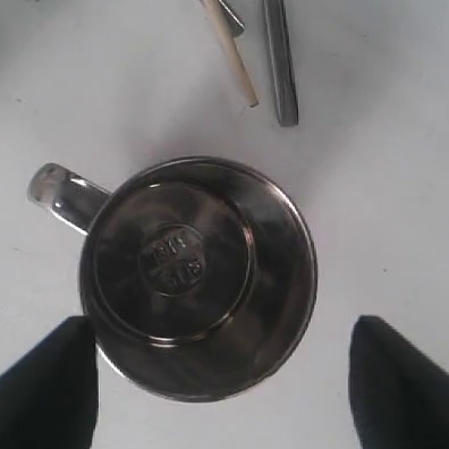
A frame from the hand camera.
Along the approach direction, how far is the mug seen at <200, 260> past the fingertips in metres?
About 0.133 meters
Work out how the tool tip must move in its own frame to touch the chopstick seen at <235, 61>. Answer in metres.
Right: 0.007 meters; up: 0.042 meters; forward: 0.181 meters
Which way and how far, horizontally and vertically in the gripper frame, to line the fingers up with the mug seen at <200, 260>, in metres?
Left: 0.010 meters; down: 0.042 meters
